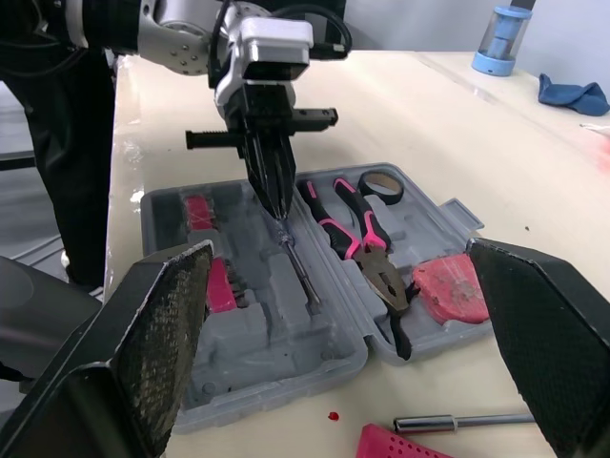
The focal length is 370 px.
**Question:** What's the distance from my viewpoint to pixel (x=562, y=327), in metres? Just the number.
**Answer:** 0.065

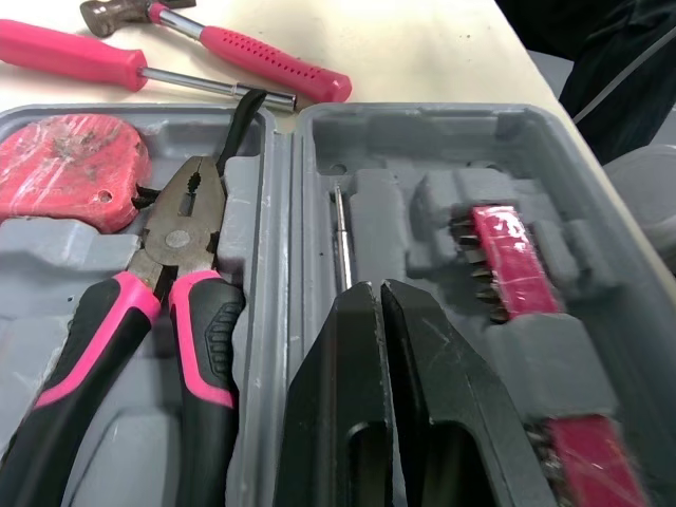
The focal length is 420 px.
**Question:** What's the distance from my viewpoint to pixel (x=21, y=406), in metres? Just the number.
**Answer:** 0.105

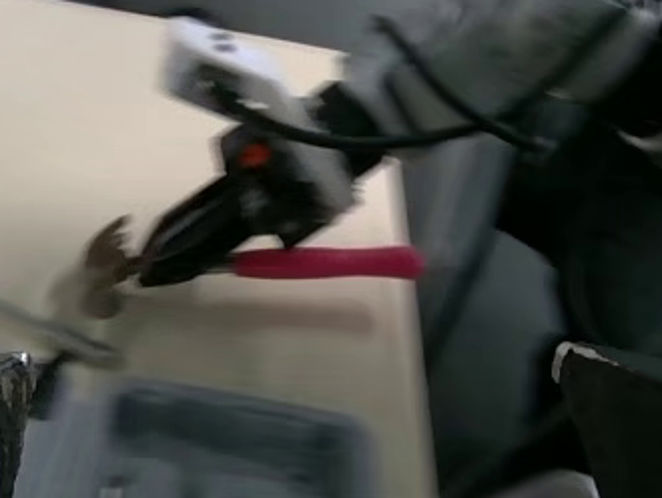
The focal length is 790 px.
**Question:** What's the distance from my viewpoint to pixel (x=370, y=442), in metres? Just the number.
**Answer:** 0.328

